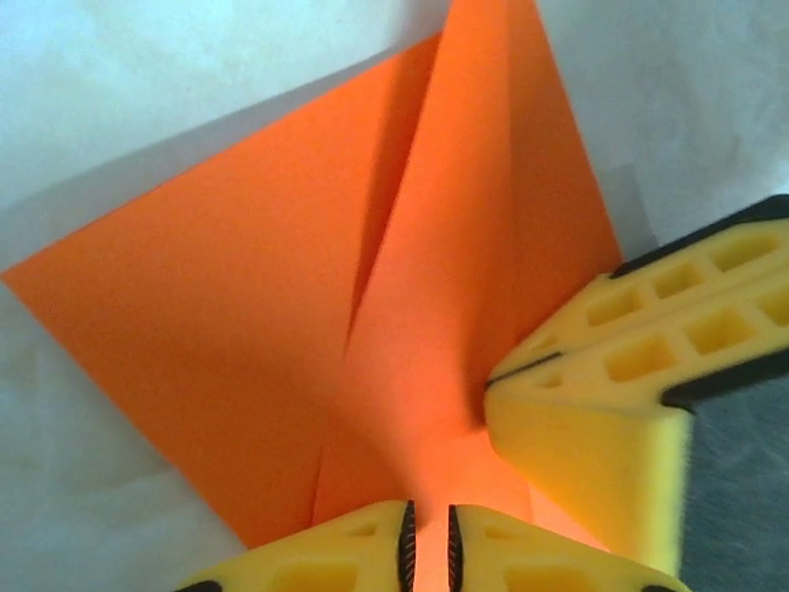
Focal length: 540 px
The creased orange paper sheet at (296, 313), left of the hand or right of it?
left
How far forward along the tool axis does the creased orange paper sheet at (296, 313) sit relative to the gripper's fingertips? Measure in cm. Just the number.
0.6
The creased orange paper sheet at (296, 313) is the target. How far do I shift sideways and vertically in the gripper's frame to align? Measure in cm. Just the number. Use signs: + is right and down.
(-2.1, -3.8)
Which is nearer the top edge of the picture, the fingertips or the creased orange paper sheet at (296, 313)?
the creased orange paper sheet at (296, 313)
